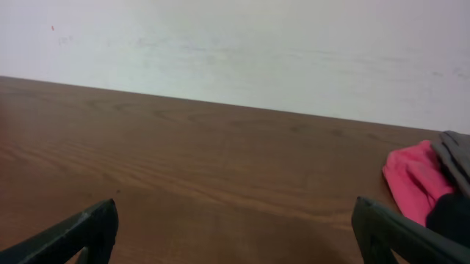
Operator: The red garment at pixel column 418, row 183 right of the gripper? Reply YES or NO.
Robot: YES.
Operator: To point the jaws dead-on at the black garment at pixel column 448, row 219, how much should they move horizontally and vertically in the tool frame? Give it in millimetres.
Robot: Shift 274 mm to the right and 157 mm down.
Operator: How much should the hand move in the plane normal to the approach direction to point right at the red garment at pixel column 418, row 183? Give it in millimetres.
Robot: To center the red garment at pixel column 418, row 183 on the tool axis, the gripper moves 289 mm to the right and 156 mm down.
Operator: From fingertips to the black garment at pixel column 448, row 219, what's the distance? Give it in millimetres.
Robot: The black garment at pixel column 448, row 219 is 352 mm away.
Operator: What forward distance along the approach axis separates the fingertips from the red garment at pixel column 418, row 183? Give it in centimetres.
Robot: 23.1 cm or so.
